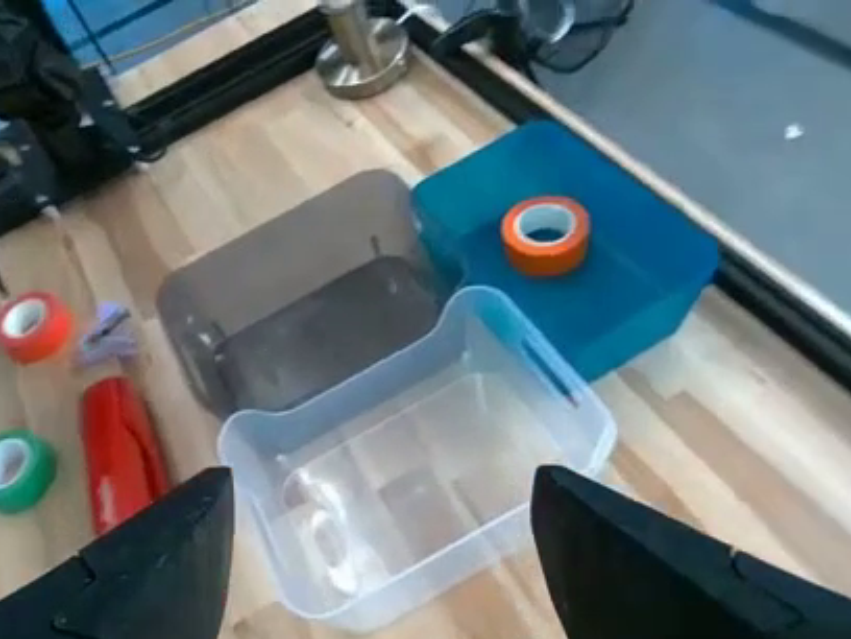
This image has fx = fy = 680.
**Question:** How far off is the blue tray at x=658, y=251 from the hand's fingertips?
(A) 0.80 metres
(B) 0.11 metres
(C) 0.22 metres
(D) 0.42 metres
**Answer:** D

